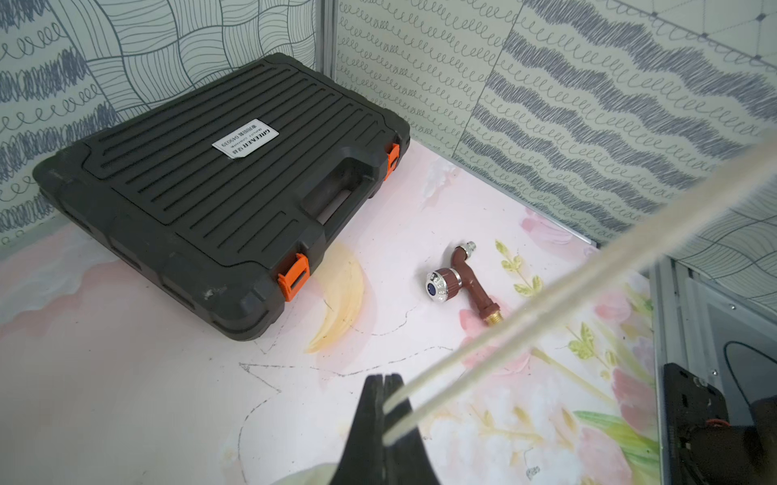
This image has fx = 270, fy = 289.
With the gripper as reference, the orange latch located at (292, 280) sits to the left.
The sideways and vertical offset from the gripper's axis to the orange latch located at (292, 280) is 9.2 cm left and 7.5 cm down.
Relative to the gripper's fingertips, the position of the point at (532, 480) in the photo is lower.
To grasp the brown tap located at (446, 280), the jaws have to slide right.
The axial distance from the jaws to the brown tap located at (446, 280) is 21.4 cm.
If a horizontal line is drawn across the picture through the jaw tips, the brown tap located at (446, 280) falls above it.
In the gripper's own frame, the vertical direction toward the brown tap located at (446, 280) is down.
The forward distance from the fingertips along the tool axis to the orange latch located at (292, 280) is 16.7 cm.
